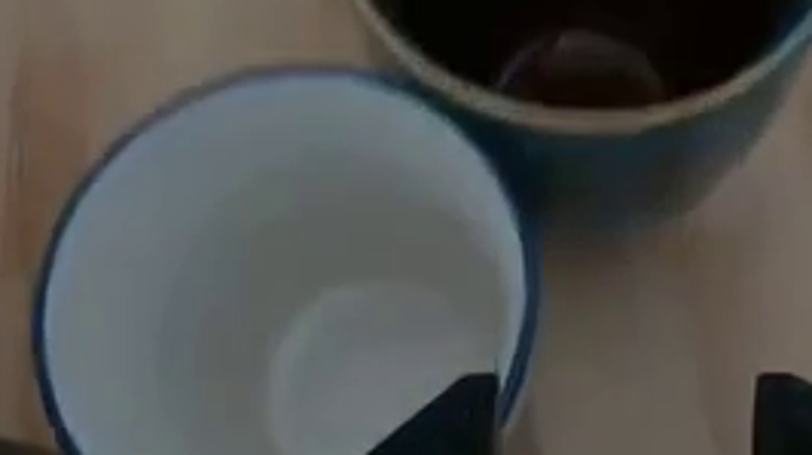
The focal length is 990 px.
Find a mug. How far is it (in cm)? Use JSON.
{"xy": [221, 233], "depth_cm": 18.9}
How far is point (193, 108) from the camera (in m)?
0.176
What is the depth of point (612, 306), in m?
0.277
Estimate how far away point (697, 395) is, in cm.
27.0
